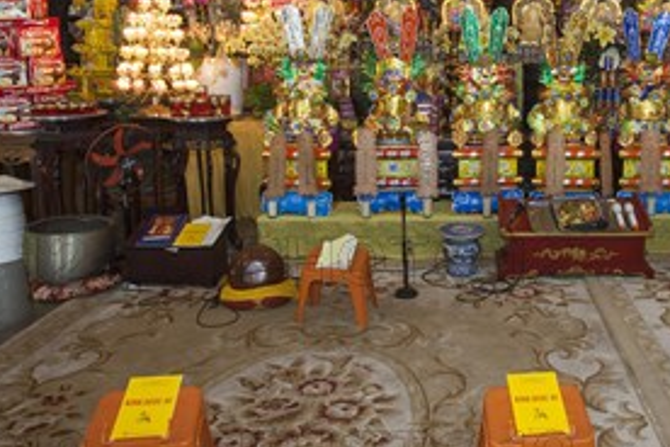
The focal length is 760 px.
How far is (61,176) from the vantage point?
17.4 ft

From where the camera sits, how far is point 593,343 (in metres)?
3.07

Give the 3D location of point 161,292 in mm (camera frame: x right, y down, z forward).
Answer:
(-833, 326, 4099)

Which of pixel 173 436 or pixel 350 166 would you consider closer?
pixel 173 436

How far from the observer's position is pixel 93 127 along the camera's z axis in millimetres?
5026

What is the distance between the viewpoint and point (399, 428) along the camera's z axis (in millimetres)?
2541

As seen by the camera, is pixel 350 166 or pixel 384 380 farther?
pixel 350 166

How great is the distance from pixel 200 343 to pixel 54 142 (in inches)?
79.2

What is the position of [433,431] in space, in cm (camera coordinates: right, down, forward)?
(33, 66, 250)

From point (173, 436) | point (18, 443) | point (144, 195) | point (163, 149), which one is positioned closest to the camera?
point (173, 436)

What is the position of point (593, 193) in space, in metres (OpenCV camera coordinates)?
(1.57, -0.18, 4.44)

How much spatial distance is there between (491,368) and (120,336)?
1.62 metres

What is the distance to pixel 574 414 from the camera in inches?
78.4

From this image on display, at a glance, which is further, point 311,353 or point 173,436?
point 311,353

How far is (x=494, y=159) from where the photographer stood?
4415mm

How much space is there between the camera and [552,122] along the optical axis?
4.41 meters

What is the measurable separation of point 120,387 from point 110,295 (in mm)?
1150

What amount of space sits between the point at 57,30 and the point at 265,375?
10.8ft

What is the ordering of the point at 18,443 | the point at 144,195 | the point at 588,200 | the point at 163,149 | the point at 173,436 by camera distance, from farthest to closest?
the point at 144,195
the point at 163,149
the point at 588,200
the point at 18,443
the point at 173,436

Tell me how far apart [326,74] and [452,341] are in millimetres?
2252

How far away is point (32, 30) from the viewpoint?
5059mm

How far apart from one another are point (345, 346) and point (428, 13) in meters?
3.42

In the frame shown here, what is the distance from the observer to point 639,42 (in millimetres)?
4481
